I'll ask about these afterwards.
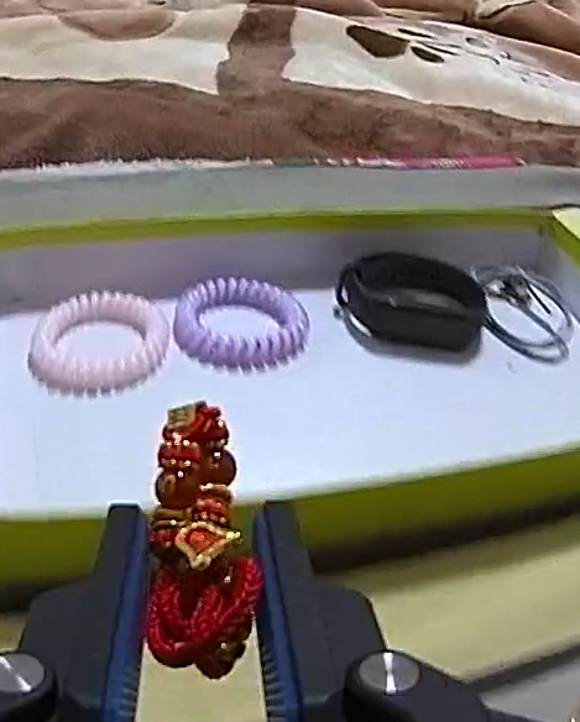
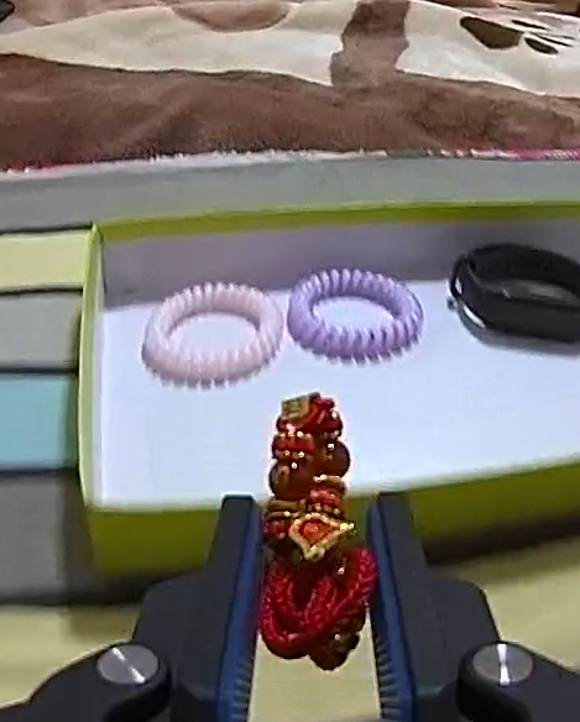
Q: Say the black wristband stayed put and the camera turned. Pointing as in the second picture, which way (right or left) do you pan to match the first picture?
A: right
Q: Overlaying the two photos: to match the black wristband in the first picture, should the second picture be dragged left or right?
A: left
